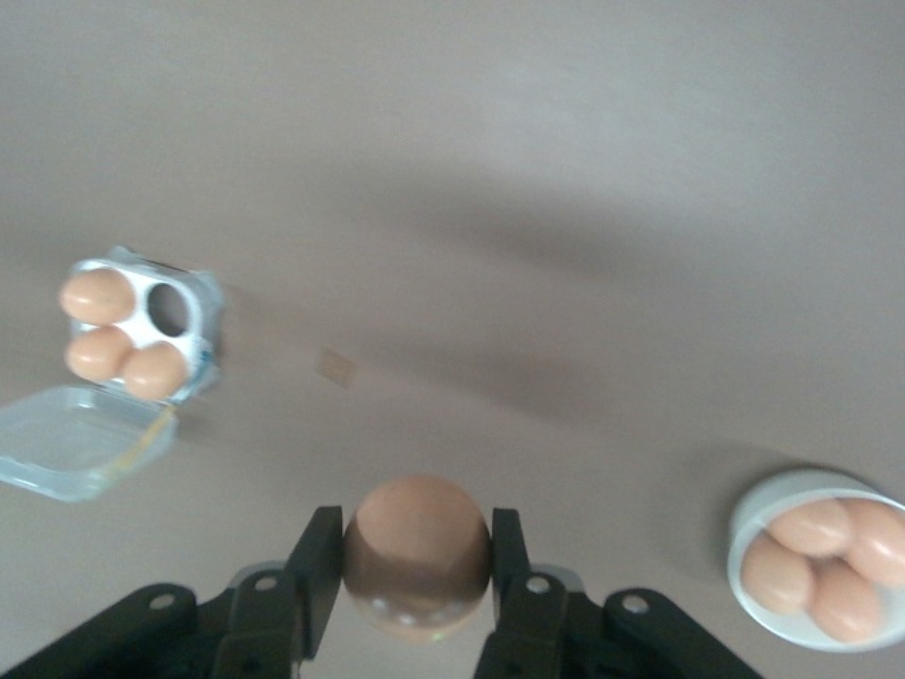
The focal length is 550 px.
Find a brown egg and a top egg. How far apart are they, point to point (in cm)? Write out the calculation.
Brown egg: pixel (416, 562), depth: about 13.8 cm
Top egg: pixel (815, 529), depth: about 33.1 cm
Gap in the image plane: about 23.7 cm
Depth gap = 33.1 - 13.8 = 19.3 cm
Straight-line distance = sqrt(gap in the image plane^2 + depth gap^2) = sqrt(23.7^2 + 19.3^2) = 30.6 cm
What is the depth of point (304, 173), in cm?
37.8
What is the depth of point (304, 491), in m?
0.46
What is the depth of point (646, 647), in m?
0.10
